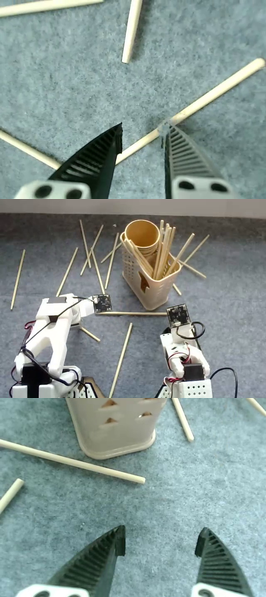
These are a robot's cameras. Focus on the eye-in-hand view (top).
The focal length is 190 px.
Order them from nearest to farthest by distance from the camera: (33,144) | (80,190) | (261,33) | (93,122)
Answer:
1. (80,190)
2. (261,33)
3. (93,122)
4. (33,144)

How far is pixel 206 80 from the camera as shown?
11.0cm

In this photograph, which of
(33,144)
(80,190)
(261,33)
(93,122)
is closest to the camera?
(80,190)

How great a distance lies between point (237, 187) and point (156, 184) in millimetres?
58

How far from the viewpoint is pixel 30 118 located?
0.161 meters

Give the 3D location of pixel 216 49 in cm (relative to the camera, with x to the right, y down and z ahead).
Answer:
(4.6, -2.7, 10.3)

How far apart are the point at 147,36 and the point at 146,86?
31 millimetres

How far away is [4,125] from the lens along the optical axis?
0.569ft

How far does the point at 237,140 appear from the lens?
118 millimetres

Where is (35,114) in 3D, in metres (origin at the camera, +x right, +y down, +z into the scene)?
(-0.081, 0.013, 0.157)

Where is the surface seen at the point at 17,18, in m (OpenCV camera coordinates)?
(-0.080, -0.056, 0.130)

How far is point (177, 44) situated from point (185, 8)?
18 millimetres

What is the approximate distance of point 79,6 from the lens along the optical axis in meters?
0.115

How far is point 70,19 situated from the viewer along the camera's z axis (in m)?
0.119

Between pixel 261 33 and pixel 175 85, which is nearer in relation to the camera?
pixel 261 33

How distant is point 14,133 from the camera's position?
174 millimetres

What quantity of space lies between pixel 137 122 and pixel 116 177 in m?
0.059

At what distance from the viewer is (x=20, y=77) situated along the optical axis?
148 mm

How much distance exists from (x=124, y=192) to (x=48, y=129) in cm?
8.4

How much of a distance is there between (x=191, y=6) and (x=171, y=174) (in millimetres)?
84

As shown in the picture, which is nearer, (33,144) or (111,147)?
(111,147)

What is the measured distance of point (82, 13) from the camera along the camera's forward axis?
0.116 meters

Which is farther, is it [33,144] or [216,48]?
[33,144]
